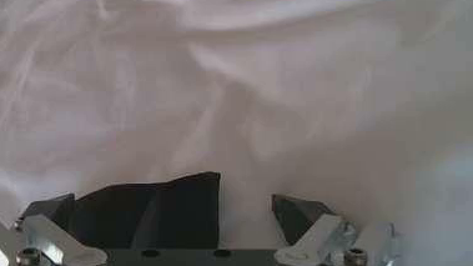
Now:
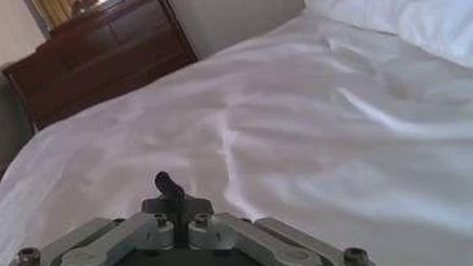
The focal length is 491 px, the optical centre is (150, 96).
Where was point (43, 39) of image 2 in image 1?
out of view
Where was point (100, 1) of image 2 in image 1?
out of view
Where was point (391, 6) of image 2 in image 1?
out of view
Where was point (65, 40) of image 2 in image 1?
out of view
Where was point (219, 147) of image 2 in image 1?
out of view
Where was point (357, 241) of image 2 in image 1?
out of view
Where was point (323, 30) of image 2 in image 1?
out of view
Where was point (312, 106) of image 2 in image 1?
out of view
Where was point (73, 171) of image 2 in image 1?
out of view
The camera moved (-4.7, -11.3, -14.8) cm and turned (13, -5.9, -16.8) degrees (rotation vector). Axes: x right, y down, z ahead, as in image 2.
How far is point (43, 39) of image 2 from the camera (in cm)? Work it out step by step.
In image 1: out of view, so can't triangulate
Depth ≈ 356.2 cm
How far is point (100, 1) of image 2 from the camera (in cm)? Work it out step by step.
In image 1: out of view, so can't triangulate
Depth ≈ 345.1 cm
